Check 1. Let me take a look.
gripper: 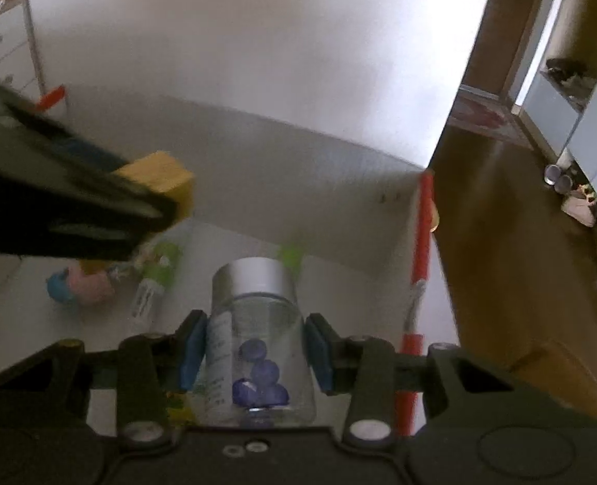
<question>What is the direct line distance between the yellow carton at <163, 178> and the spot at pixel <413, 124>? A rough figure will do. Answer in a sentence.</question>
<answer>The distance is about 104 cm.</answer>
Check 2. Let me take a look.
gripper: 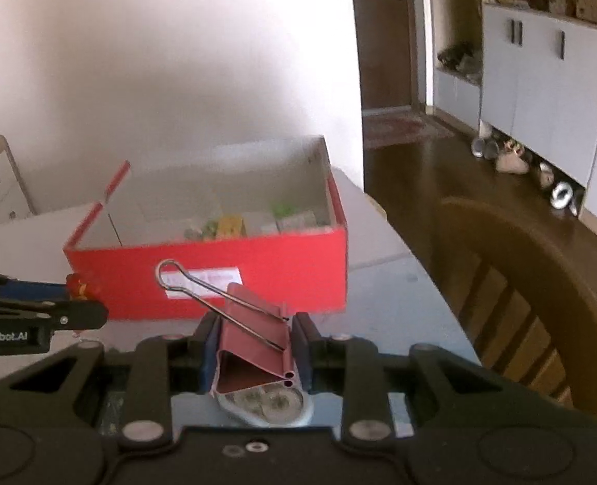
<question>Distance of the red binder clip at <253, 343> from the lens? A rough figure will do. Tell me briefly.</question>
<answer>Somewhere near 14 cm.</answer>
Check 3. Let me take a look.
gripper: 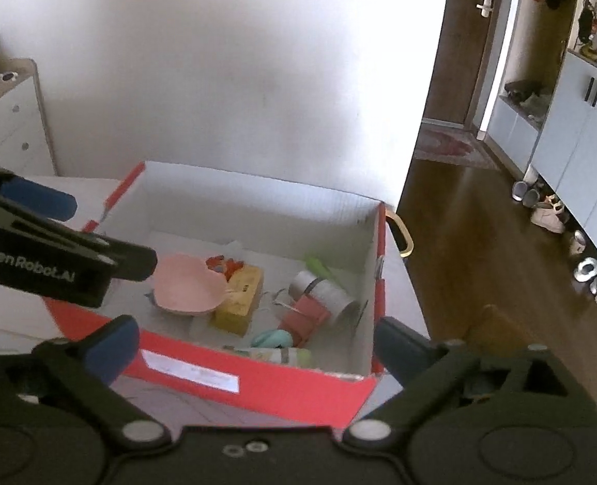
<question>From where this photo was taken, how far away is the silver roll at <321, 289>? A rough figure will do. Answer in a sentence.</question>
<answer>The silver roll at <321, 289> sits about 39 cm away.</answer>
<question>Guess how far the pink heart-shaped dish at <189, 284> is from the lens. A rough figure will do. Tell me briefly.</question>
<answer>Roughly 36 cm.</answer>
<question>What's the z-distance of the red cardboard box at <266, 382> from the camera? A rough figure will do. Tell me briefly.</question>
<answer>Roughly 27 cm.</answer>
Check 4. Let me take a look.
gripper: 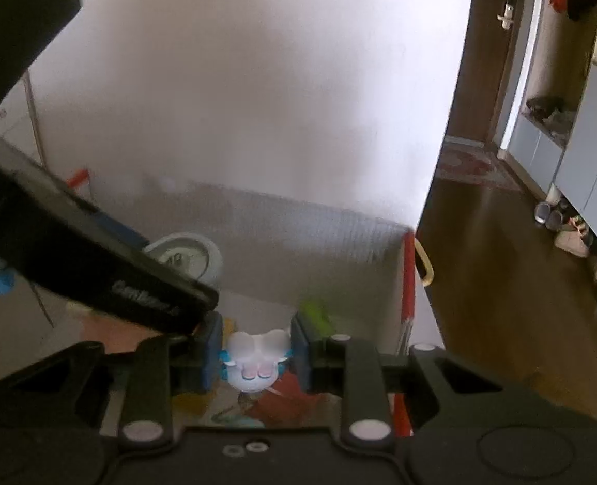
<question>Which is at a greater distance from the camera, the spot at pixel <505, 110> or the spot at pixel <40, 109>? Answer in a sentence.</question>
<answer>My answer is the spot at pixel <505, 110>.</answer>
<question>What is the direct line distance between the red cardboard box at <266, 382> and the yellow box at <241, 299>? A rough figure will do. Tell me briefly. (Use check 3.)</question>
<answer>approx 12 cm</answer>
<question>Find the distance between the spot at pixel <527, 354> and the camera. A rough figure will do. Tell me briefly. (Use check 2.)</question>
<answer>46 cm, roughly.</answer>
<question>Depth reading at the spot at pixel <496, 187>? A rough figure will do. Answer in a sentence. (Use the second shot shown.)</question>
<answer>The camera is 198 cm from the spot at pixel <496, 187>.</answer>
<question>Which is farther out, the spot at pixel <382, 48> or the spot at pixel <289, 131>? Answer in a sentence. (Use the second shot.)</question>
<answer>The spot at pixel <382, 48> is further away.</answer>
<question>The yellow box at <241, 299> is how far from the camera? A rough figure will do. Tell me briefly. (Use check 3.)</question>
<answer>Roughly 38 cm from the viewpoint.</answer>
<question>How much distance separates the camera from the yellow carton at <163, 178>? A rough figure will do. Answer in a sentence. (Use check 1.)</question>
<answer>It's 19 cm away.</answer>
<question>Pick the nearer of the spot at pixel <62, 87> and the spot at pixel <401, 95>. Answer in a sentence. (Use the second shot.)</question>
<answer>The spot at pixel <62, 87> is in front.</answer>
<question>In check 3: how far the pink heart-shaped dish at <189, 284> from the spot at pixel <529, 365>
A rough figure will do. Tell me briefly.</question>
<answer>Around 33 cm, point to point.</answer>
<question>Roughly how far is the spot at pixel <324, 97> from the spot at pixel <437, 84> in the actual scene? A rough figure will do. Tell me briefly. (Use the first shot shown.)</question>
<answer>~33 cm</answer>
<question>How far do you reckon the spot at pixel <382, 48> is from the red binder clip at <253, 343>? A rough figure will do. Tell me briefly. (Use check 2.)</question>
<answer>Around 306 cm.</answer>
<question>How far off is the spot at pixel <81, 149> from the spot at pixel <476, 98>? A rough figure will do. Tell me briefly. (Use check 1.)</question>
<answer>Around 280 cm.</answer>
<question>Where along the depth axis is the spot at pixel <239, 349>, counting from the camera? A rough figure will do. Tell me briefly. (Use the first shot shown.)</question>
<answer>Maybe 12 cm.</answer>
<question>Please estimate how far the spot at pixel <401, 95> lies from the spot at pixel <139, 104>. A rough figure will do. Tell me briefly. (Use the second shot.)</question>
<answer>Somewhere around 242 cm.</answer>
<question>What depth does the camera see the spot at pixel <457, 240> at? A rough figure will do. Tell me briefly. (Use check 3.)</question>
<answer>Estimated at 179 cm.</answer>
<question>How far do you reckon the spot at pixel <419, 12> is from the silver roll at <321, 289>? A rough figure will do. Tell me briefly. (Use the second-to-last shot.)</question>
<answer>96 cm or so.</answer>
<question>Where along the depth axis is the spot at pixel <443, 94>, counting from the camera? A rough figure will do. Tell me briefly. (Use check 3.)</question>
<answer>Somewhere near 266 cm.</answer>
